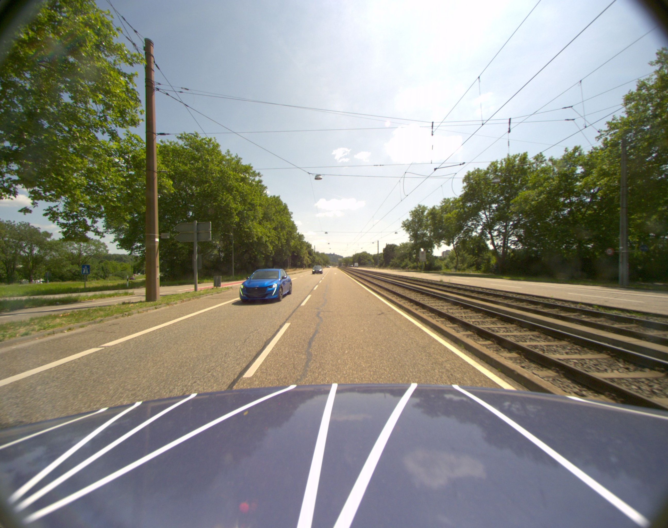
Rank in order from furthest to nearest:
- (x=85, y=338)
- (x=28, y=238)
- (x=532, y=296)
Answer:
(x=28, y=238) → (x=532, y=296) → (x=85, y=338)

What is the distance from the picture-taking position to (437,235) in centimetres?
4848

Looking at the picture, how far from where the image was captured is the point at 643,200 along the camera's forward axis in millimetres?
19464

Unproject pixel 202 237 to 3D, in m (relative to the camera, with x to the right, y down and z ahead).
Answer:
(-8.03, -1.73, 14.19)

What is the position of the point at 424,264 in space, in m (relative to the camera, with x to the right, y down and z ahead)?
(24.51, -0.69, 64.62)

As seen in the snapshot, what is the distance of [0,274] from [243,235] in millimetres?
73414

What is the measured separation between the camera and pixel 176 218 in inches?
995

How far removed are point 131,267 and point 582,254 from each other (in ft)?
164

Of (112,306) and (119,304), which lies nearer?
(112,306)

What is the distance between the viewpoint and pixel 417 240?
61.9 meters

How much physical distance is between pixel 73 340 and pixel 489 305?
13191 mm

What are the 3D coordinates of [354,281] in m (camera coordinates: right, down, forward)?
(1.76, 1.41, 21.77)

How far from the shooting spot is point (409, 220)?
204 feet

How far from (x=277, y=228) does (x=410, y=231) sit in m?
37.4

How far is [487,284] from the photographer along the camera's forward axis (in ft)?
63.6

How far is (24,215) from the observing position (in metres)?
6.96

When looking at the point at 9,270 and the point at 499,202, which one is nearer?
the point at 499,202

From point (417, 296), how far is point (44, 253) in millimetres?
103499

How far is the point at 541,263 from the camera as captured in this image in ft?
107

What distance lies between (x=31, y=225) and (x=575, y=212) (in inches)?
4345

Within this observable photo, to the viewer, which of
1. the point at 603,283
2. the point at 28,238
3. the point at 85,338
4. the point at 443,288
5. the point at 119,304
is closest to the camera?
the point at 85,338

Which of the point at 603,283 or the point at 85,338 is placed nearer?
the point at 85,338

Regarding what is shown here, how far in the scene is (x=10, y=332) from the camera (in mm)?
5940
